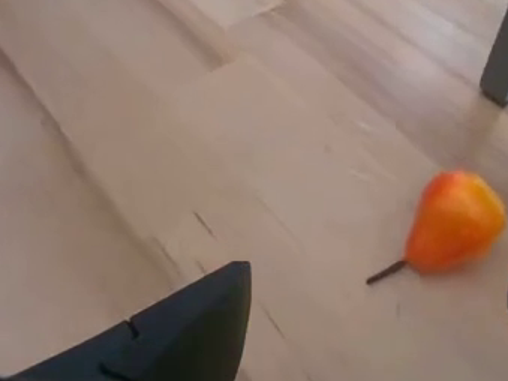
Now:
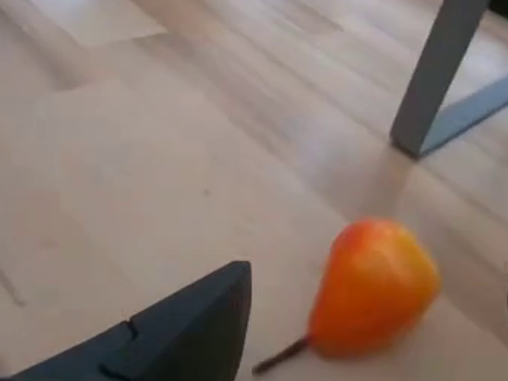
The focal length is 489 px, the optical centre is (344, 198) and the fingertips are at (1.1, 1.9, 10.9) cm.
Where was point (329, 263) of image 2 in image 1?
[420, 204]
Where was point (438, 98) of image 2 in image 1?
out of view
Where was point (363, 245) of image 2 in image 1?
[445, 191]
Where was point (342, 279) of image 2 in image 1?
[429, 218]
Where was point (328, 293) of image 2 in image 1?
[419, 228]
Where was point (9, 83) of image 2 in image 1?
[174, 67]
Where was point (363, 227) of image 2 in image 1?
[446, 177]
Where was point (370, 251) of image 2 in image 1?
[451, 196]
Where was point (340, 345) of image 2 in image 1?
[429, 265]
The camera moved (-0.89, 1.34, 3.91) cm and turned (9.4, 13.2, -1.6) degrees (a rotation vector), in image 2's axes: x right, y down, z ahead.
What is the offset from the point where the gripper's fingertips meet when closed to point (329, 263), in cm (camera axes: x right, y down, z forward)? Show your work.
Same point in image 1: (420, 204)
Lens distortion: small
With the camera's turn undone = (420, 204) rotated by (-9.4, -13.2, 1.6) degrees = (305, 286)
Disparity in x = 305 − 329 = -24 px
Pixels from centre = 305 − 344 = -39 px
Depth = (focal length × move right − pixels from centre × move ahead) ÷ disparity = (489 × (-0.89) − (-39) × 3.91) ÷ (-24) = (-435.21 − (-152.49)) ÷ (-24) = -282.72 ÷ (-24) = 11.8 cm
Right of the camera = (x − centre x) × depth ÷ focal length = (329 − 344) × 11.8 ÷ 489 = -0.4 cm
Down from the camera = (y − centre y) × depth ÷ focal length = (263 − 198) × 11.8 ÷ 489 = 1.6 cm
From the fingertips = (right, down, depth) − fingertips = (-0.4, 1.6, 11.8) − (1.1, 1.9, 10.9) = (-1.5, -0.3, 0.9) cm
Is that point where the fingertips would close? maybe
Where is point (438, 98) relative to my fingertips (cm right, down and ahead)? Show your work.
Same point in image 1: out of view, so can't triangulate
Estimated depth ≈ 18.0 cm
Right of the camera = (x − centre x) × depth ÷ focal length = (438 − 344) × 18.0 ÷ 489 = 3.5 cm
Down from the camera = (y − centre y) × depth ÷ focal length = (98 − 198) × 18.0 ÷ 489 = -3.7 cm
From the fingertips = (right, down, depth) − fingertips = (3.5, -3.7, 18.0) − (1.1, 1.9, 10.9) = (2.4, -5.6, 7.1) cm
Is that point where the fingertips would close? no
